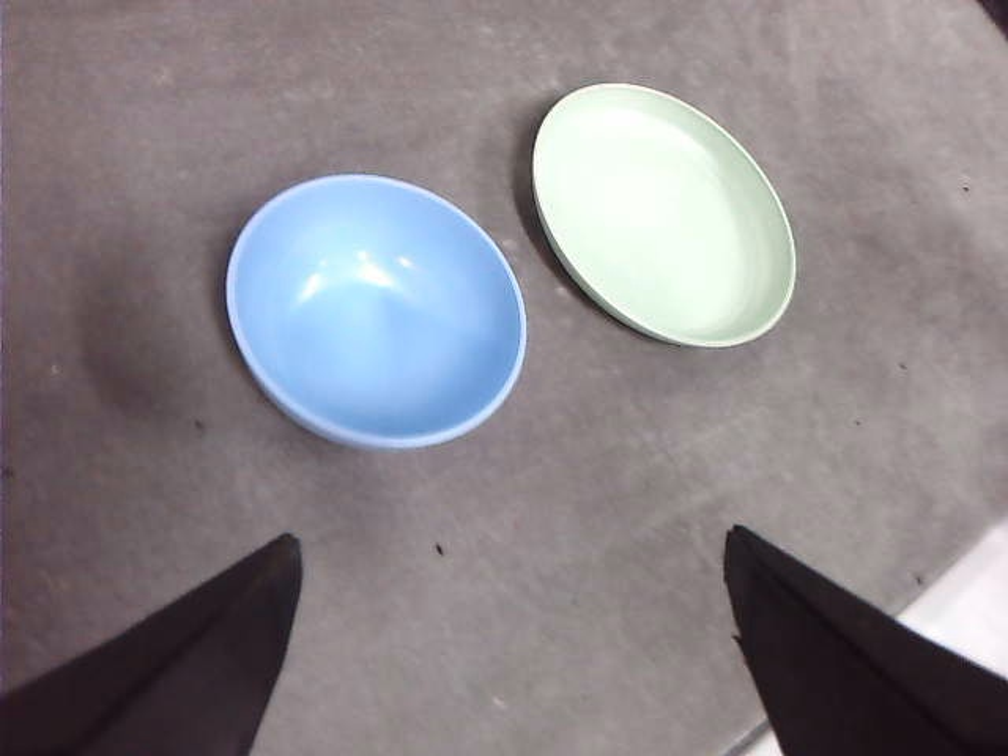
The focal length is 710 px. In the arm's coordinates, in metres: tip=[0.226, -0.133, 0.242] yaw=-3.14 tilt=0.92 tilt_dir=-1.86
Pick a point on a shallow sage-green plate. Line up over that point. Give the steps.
Shallow sage-green plate: at (662, 213)
Spot straight below the gripper: (336, 690)
Gap right in the image ≈ 0.185 m
Gap up in the image ≈ 0.309 m
Image right, in the arm's axes = (cos(yaw), sin(yaw)) = (cos(-3.14), sin(-3.14)) = (-1.000, -0.002)
Image up, in the arm's axes = (-sin(yaw), cos(yaw)) = (0.002, -1.000)
Move = gap right × image right + gap up × image up = 0.185 × (-1.000, -0.002) + 0.309 × (0.002, -1.000) = (-0.184, -0.309) m
Target = tip + move = (0.226, -0.133) + (-0.184, -0.309) = (0.042, -0.442) m
Length of the move = √((-0.184)² + (-0.309)²) = 0.360 m
Already lined up (within 0.02 m)? 0.360 ≥ 0.02, so no
